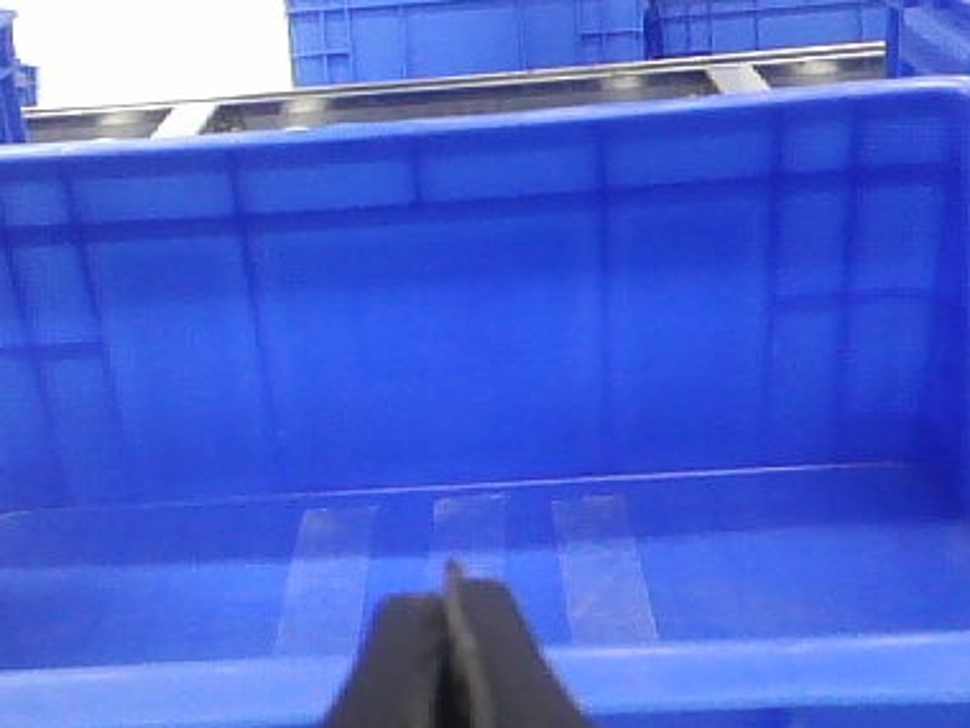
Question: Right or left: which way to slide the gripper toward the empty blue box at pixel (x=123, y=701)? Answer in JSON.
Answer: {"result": "left"}

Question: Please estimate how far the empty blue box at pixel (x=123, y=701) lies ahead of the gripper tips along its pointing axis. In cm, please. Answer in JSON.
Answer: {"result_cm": 6.3}

